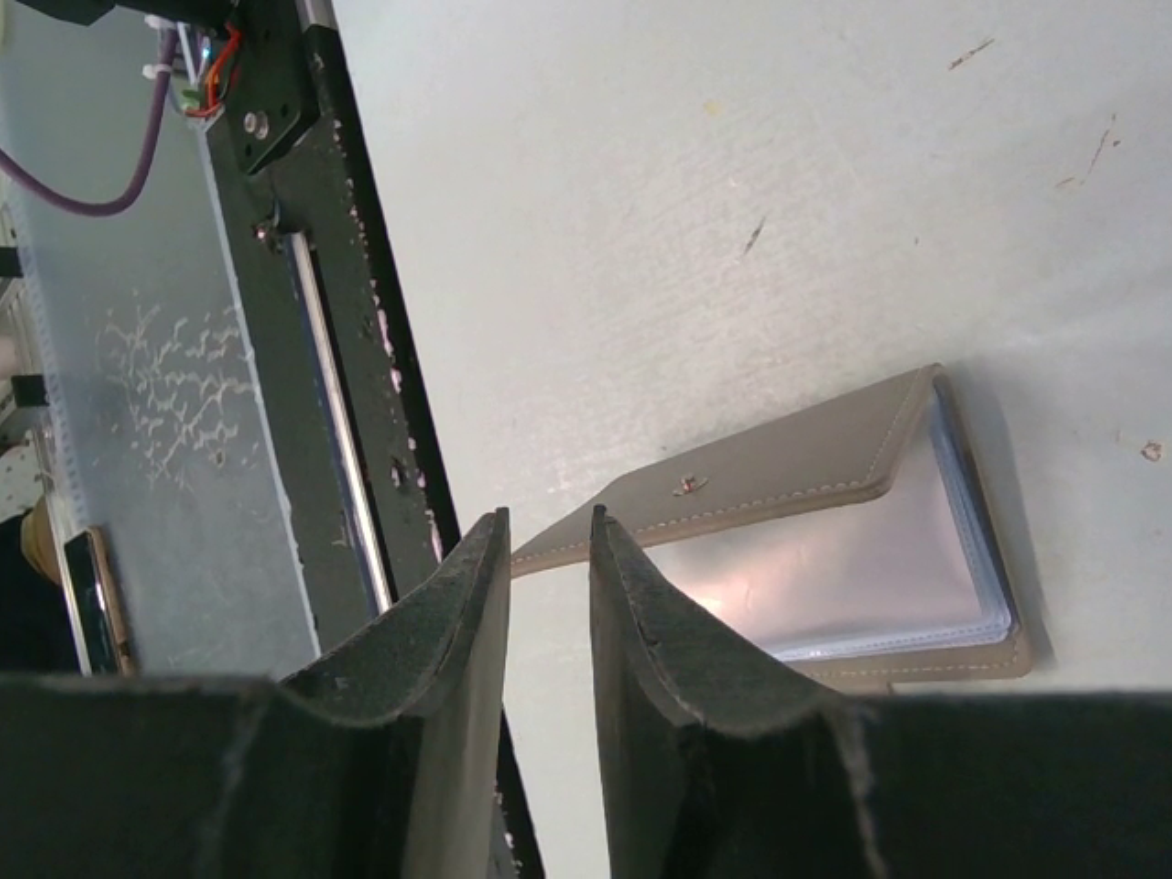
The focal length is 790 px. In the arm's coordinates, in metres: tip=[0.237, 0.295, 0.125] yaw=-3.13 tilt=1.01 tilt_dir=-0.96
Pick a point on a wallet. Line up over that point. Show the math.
Wallet: pixel (815, 568)
Spot straight below the gripper: (729, 482)
Error right in the image ≈ 0.007 m
Error up in the image ≈ -0.030 m
Image right, in the arm's axes = (cos(yaw), sin(yaw)) = (cos(-3.13), sin(-3.13)) = (-1.000, -0.012)
Image up, in the arm's axes = (-sin(yaw), cos(yaw)) = (0.012, -1.000)
Move = error right × image right + error up × image up = 0.007 × (-1.000, -0.012) + (-0.030) × (0.012, -1.000) = (-0.007, 0.030) m
Goal = tip + move = (0.237, 0.295) + (-0.007, 0.030) = (0.230, 0.325) m
Distance to move = √((-0.007)² + 0.030²) = 0.031 m
Already lined up (within 0.02 m)? 0.031 ≥ 0.02, so no
